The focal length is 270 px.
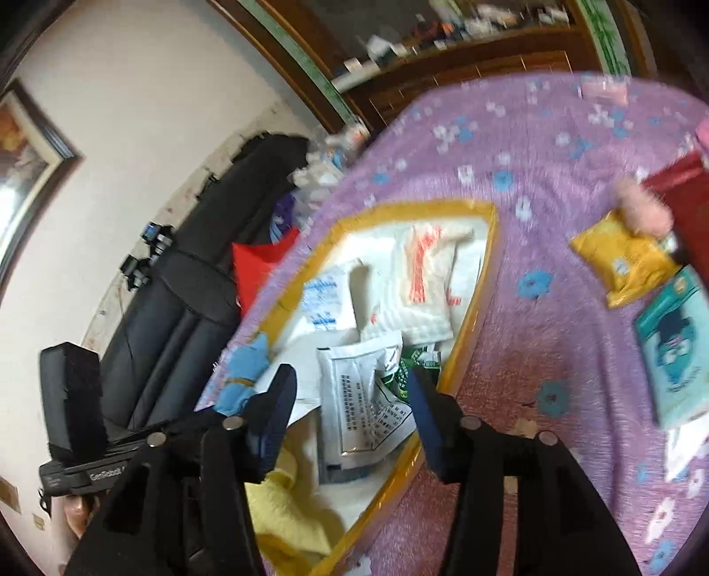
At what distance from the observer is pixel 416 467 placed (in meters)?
0.12

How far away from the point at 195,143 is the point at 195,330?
945 millimetres

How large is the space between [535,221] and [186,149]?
1.47 metres

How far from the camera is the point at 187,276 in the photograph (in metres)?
0.93

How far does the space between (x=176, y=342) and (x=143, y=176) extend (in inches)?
31.88

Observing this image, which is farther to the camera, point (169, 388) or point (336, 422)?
point (169, 388)

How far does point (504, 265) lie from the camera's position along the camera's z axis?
0.622 feet

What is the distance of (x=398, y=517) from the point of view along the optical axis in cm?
13.0

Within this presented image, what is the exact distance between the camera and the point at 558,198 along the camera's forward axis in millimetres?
176

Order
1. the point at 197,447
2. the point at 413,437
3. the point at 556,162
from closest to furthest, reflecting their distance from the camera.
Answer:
the point at 197,447
the point at 413,437
the point at 556,162

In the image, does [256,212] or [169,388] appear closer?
[169,388]

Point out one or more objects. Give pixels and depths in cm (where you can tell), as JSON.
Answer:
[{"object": "teal packet", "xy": [673, 346]}, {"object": "yellow packet", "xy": [629, 257]}, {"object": "blue-printed white packet", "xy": [325, 297], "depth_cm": 24.1}]

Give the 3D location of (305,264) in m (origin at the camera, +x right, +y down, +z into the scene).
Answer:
(-0.049, -0.039, 0.292)

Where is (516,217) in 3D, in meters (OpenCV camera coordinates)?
(0.146, -0.073, 0.202)

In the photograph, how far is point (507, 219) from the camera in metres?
0.21

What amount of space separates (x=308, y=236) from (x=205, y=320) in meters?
0.78

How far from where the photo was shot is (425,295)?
0.18 m

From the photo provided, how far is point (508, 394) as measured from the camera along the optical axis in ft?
0.46
